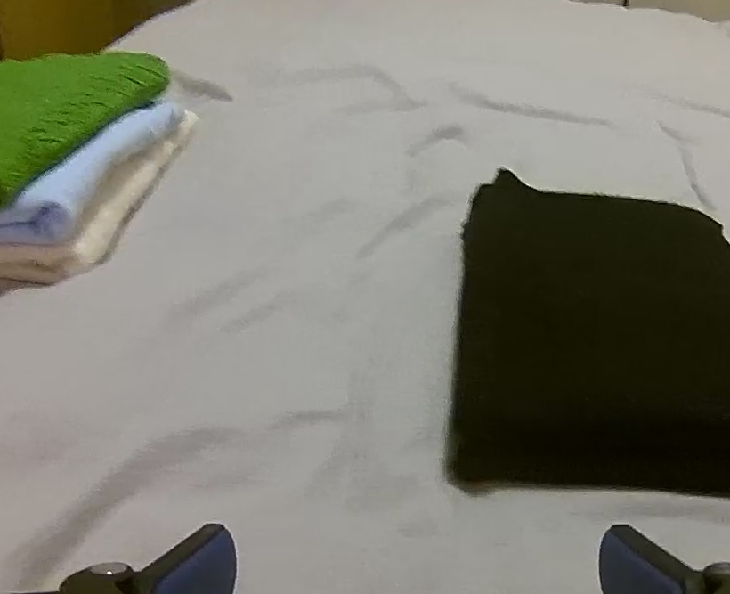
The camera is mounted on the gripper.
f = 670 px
Seen from the camera, the surface at column 570, row 584 lies at a depth of 26.3 cm.
By my estimate, the surface at column 46, row 471 is 31.1 cm from the camera.
By my estimate, the surface at column 543, row 199 is 46.8 cm from the camera.
Subtracting the depth of the surface at column 625, row 408 from that of the surface at column 444, row 384 gives 7.0 cm.
Between the surface at column 508, row 364 and the surface at column 573, row 102, the more distant from the lens is the surface at column 573, row 102.
